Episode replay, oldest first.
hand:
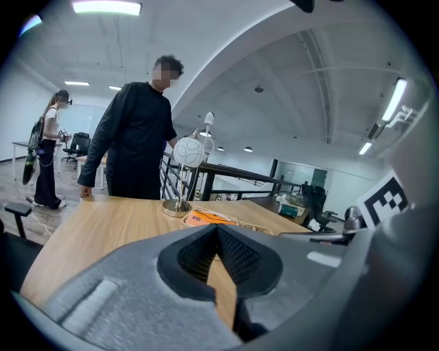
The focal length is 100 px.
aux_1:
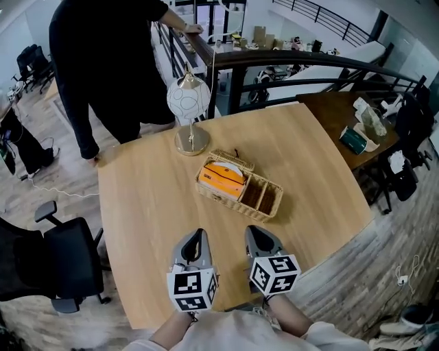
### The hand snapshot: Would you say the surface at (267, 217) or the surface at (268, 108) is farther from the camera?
The surface at (268, 108)

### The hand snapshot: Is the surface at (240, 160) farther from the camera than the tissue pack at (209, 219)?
Yep

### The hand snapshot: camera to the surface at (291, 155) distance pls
Around 4.92 m

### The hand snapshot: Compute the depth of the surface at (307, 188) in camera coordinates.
Around 1.46 m

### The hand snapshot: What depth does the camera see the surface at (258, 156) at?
Around 6.33 m

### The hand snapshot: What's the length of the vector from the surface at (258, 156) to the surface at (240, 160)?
Around 1.22 m

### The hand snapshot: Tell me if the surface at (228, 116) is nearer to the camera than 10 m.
Yep

